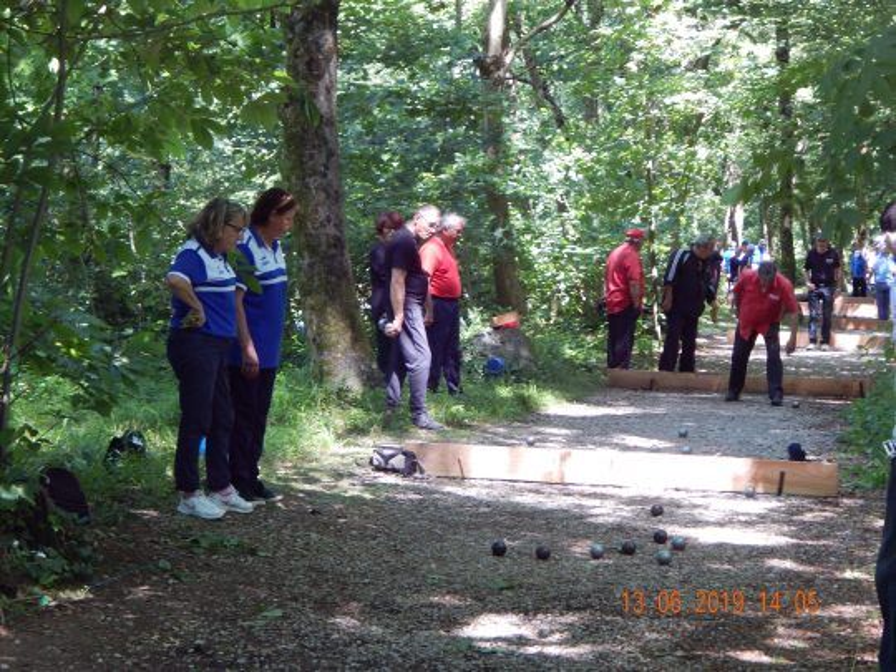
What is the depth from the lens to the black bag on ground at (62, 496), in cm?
691.8
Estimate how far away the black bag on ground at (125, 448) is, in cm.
903.1
